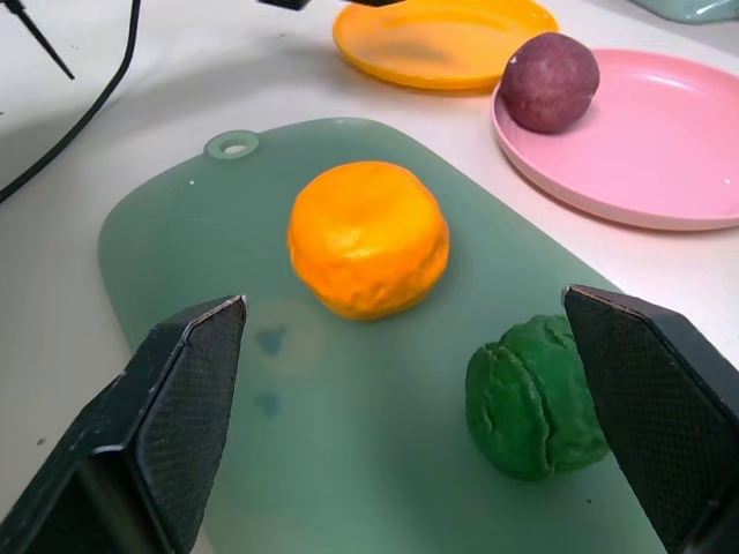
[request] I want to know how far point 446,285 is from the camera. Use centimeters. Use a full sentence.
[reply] Point 446,285 has a depth from the camera of 22.8 cm.
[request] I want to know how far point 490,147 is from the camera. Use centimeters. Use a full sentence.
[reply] Point 490,147 has a depth from the camera of 31.0 cm.
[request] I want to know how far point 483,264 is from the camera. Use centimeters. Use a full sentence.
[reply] Point 483,264 has a depth from the camera of 23.7 cm.
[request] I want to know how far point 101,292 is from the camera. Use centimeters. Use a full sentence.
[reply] Point 101,292 has a depth from the camera of 23.4 cm.
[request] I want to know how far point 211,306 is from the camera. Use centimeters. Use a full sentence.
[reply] Point 211,306 has a depth from the camera of 8.7 cm.
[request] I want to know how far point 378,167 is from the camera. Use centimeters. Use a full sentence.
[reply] Point 378,167 has a depth from the camera of 20.2 cm.
